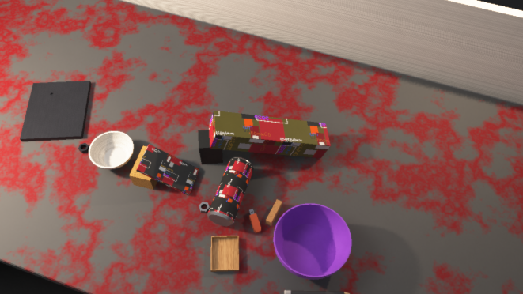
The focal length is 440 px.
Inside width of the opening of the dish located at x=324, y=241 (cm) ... 13.6
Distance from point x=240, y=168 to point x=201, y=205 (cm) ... 10.7
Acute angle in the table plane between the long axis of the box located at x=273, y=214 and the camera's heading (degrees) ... 24
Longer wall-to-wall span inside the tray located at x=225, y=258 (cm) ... 6.4
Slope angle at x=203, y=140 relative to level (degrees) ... 0
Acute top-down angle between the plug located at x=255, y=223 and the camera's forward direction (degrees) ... 20
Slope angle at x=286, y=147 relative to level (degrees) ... 90
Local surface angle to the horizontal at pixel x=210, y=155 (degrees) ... 90
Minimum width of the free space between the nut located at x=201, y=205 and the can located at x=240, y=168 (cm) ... 0.9
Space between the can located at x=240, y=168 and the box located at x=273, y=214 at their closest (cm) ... 5.7
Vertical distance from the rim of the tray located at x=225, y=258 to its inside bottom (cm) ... 0.8
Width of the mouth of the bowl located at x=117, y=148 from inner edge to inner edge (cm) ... 8.5
